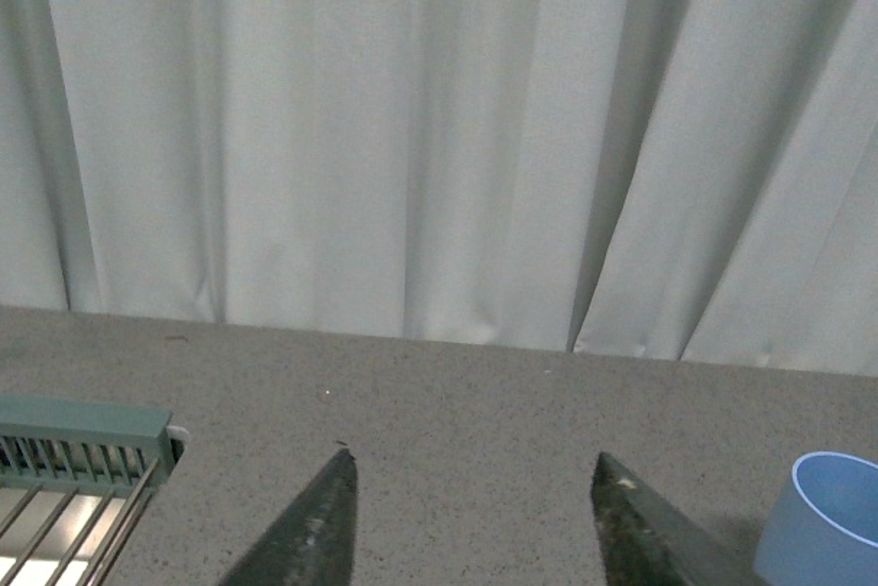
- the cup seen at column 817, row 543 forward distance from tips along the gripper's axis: 16cm
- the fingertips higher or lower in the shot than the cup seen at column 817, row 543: Higher
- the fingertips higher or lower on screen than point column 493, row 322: Lower
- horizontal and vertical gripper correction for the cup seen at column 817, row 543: Right: 23cm, down: 20cm
